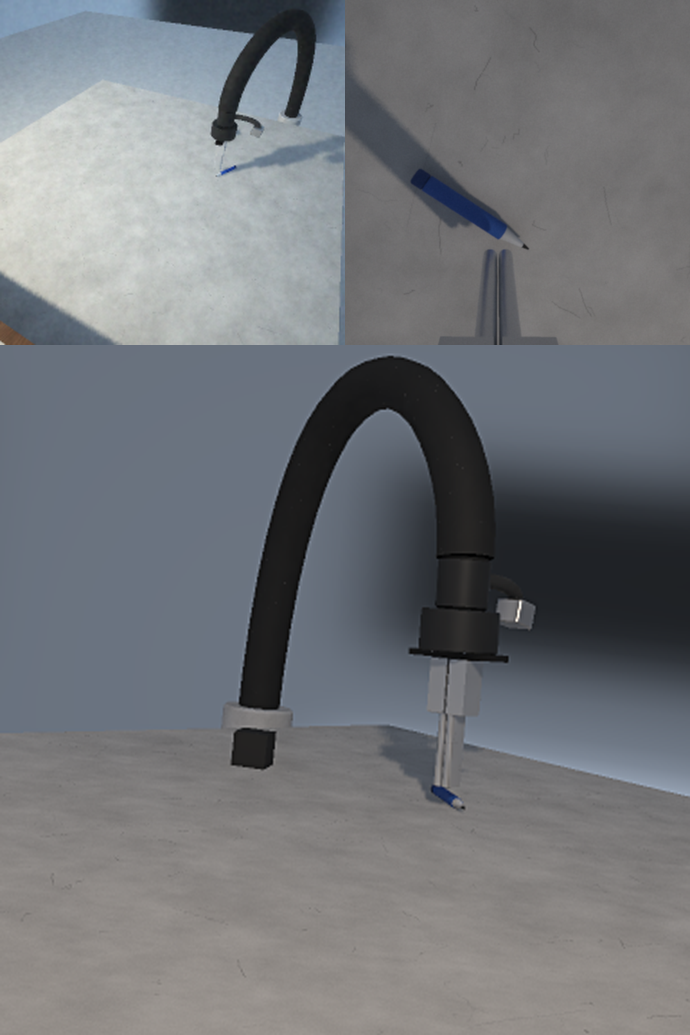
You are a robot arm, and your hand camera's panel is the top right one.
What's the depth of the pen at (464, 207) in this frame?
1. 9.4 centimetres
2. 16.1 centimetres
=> 2.
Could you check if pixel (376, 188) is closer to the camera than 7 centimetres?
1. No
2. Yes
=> 1.
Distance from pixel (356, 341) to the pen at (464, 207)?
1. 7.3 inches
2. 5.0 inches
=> 2.
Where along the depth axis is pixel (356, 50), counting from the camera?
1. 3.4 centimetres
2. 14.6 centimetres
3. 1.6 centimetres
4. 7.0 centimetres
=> 2.
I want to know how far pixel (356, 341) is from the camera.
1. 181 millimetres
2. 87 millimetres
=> 1.
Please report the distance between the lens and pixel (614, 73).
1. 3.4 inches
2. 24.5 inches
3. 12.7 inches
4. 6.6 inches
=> 4.
